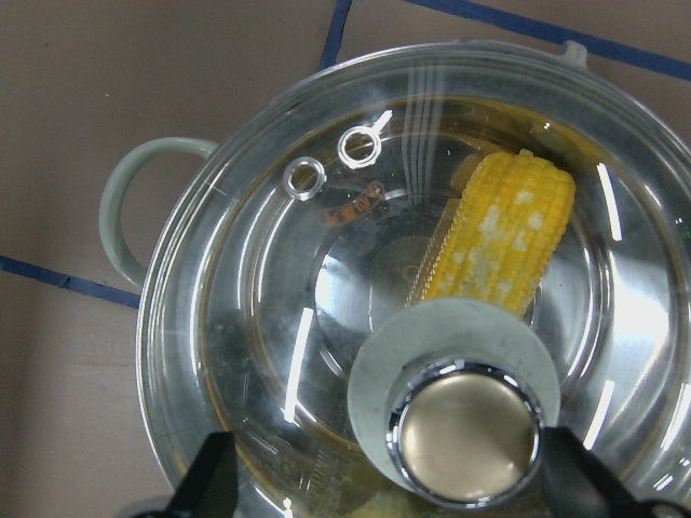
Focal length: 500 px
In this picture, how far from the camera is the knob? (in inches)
5.5 in

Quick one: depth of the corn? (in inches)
9.0 in

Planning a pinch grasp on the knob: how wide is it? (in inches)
2.4 in

